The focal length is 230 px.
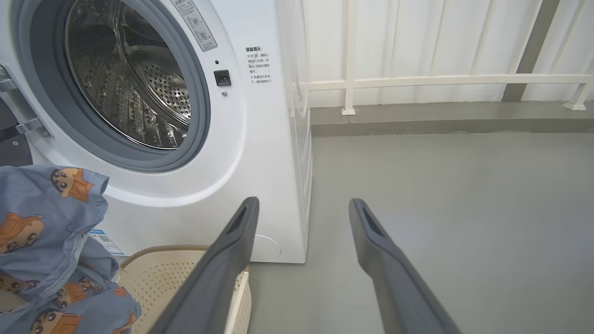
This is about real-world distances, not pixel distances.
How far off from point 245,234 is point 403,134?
1.146 meters

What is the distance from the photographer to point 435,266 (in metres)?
0.534

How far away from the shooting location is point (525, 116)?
3.209 feet

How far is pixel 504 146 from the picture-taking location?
922mm

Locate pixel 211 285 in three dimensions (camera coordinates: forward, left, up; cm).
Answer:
(6.3, 2.3, -3.2)

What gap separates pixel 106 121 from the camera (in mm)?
466

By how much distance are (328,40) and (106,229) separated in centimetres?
106.0

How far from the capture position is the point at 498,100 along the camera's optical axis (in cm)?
113.3

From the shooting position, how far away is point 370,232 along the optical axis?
86mm

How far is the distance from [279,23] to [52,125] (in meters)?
0.458

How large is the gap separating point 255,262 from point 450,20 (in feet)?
3.919

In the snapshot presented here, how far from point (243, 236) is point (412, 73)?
48.49 inches

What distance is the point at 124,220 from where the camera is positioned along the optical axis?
51.6 cm

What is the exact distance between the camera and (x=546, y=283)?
18.47 inches

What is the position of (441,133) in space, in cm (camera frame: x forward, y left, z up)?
(105.5, -67.3, 16.2)

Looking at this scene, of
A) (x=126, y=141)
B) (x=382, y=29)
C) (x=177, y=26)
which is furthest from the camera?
(x=382, y=29)

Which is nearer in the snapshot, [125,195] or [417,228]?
[125,195]

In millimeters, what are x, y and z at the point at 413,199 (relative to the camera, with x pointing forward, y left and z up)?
(723, -370, -99)

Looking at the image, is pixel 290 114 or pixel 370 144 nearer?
pixel 290 114

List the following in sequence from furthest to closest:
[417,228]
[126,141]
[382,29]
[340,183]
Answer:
[382,29]
[340,183]
[417,228]
[126,141]

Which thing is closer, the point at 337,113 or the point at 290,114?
the point at 290,114

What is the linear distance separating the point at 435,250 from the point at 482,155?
56.1 centimetres

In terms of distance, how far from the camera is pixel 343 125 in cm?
108.0
